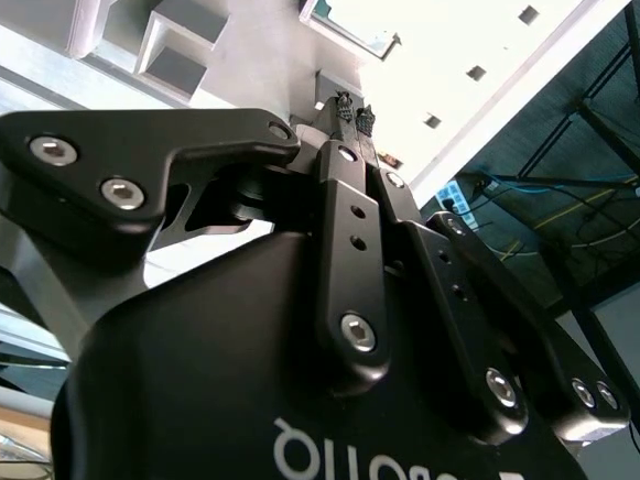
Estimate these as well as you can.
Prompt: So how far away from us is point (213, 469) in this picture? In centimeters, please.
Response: 5.4

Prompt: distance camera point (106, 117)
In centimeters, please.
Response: 8.6

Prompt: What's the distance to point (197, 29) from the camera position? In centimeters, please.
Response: 22.5

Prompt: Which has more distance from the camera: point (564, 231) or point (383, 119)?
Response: point (564, 231)

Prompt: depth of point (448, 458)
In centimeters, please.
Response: 7.3

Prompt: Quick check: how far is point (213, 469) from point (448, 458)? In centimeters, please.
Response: 4.0

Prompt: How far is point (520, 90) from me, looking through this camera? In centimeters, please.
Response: 27.9

